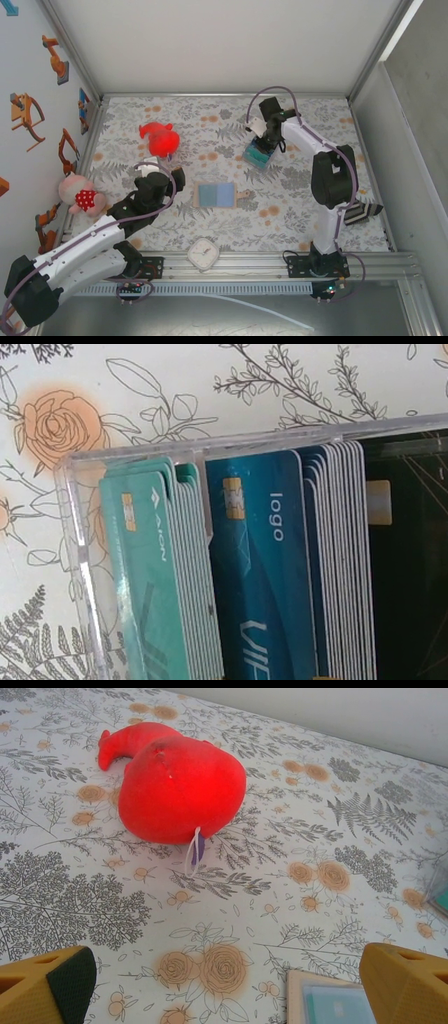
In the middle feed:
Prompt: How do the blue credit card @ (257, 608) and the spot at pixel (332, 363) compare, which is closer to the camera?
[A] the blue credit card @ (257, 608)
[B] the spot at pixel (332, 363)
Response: [A]

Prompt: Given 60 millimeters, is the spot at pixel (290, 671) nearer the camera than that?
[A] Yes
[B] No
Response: [B]

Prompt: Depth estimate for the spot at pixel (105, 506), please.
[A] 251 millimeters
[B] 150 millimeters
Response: [B]

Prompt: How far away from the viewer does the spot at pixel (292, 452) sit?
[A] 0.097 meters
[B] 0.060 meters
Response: [A]

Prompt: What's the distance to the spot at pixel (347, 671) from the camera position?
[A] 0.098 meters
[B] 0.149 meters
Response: [A]

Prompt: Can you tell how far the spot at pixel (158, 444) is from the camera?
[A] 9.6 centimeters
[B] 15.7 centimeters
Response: [B]

